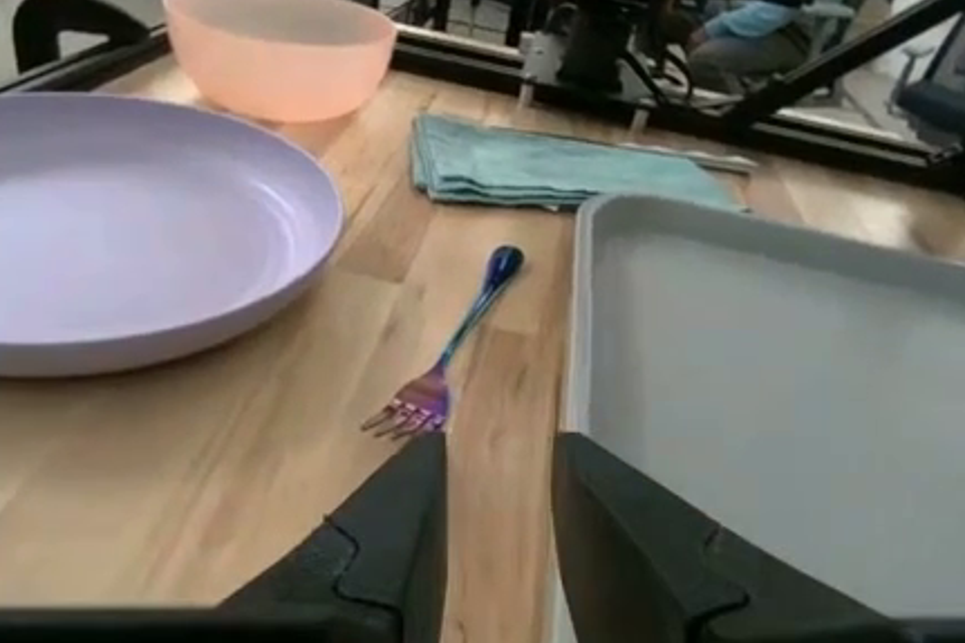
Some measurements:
- the lavender plate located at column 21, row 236 offset from gripper (L/R): left by 21.8 cm
- distance from fingertips to the handle located at column 504, row 263: 30.8 cm
- tool tip to the lavender plate along axis: 25.4 cm
